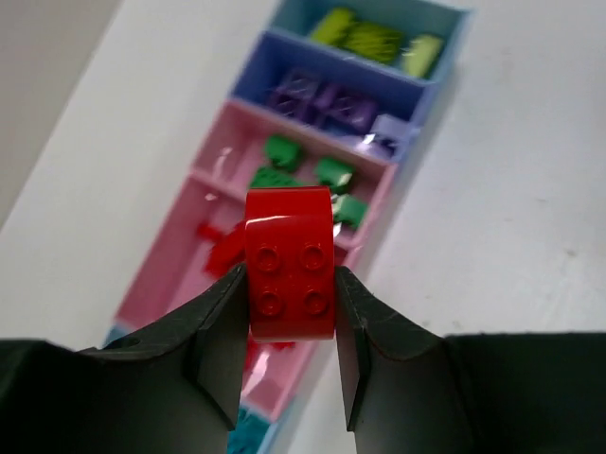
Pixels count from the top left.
How long do you think the curved shiny red plastic brick is (inches)? Round it. Leave out the unit.
2

